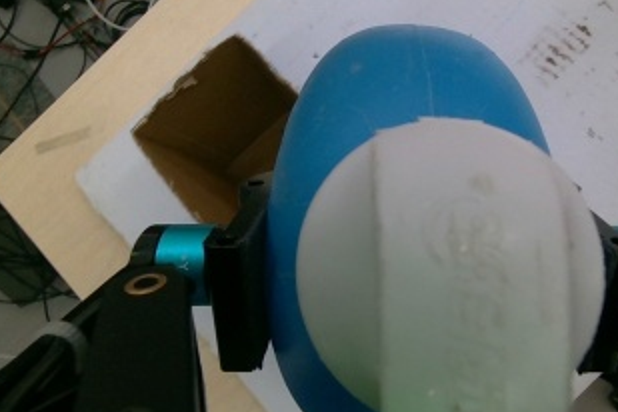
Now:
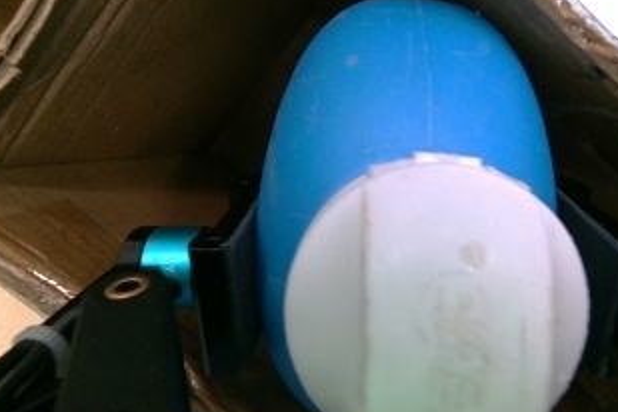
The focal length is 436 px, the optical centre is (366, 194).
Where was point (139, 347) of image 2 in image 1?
on the gripper
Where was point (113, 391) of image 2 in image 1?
on the gripper
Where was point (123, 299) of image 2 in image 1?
on the gripper
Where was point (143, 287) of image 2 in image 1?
on the gripper
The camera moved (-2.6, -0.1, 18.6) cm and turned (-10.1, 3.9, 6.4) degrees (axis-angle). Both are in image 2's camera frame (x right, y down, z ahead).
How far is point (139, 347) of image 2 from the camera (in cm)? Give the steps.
Match in image 1: it moves with the camera, so can't triangulate
Depth by eye ≈ 5.8 cm
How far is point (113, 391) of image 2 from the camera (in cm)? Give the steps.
Match in image 1: it moves with the camera, so can't triangulate
Depth by eye ≈ 5.2 cm
